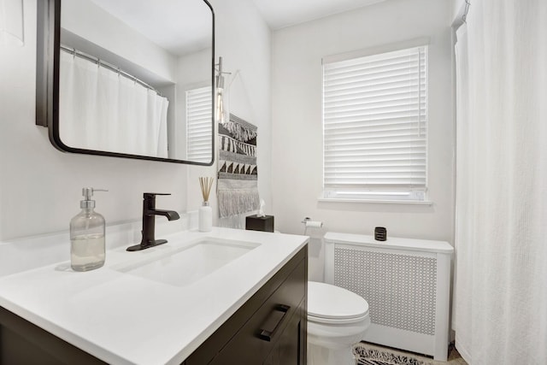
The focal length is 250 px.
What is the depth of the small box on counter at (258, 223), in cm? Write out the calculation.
Edge pixels: (245, 222), (274, 223)
Actual size: about 18.3 cm
Size in pixels = sqrt((274 - 245)^2 + (223 - 222)^2) = 29 px
Depth = focal length * actual size / size in pixels = 250 * 18.3 / 29 = 157.8 cm
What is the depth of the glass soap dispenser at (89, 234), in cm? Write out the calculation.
Edge pixels: (89, 187), (86, 271)
Actual size: about 21.9 cm
Size in pixels = sqrt((89 - 86)^2 + (271 - 187)^2) = 84 px
Depth = focal length * actual size / size in pixels = 250 * 21.9 / 84 = 65.2 cm
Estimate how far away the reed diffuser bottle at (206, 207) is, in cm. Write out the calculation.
Edge pixels: (206, 176), (206, 231)
Actual size: about 25.1 cm
Size in pixels = 231 - 176 = 55 px
Depth = focal length * actual size / size in pixels = 250 * 25.1 / 55 = 114.1 cm
